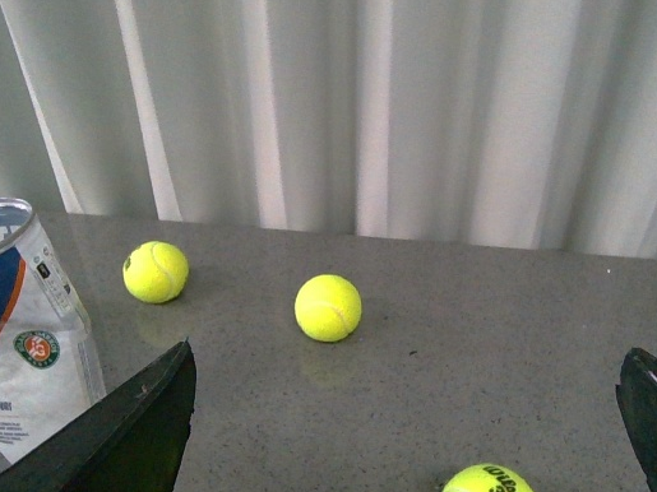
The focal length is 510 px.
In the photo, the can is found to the left of the gripper.
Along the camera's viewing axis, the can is 28.6 cm out.
